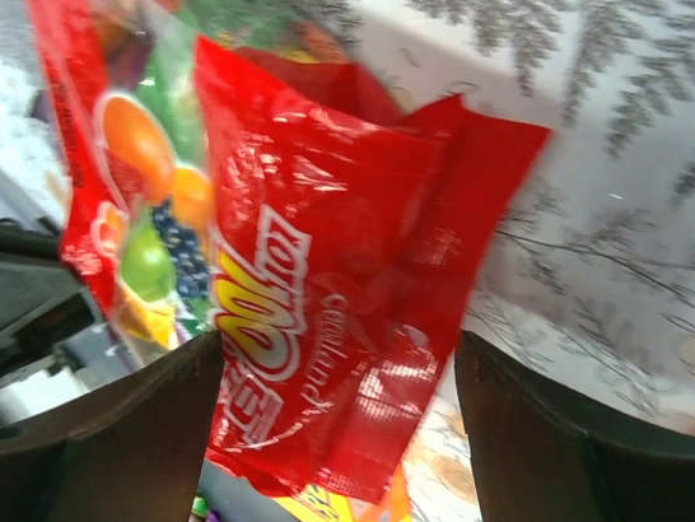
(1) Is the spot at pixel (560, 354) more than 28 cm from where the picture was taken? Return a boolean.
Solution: False
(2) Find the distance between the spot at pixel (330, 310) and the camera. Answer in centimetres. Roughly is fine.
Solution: Approximately 13 cm.
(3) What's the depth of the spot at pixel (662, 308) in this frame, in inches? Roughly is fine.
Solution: Approximately 5 in.
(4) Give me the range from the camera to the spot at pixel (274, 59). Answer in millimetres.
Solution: Approximately 132 mm.
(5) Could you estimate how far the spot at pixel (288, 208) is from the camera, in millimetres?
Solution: Approximately 122 mm.
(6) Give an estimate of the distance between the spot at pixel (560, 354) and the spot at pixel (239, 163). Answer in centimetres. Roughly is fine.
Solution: Approximately 11 cm.
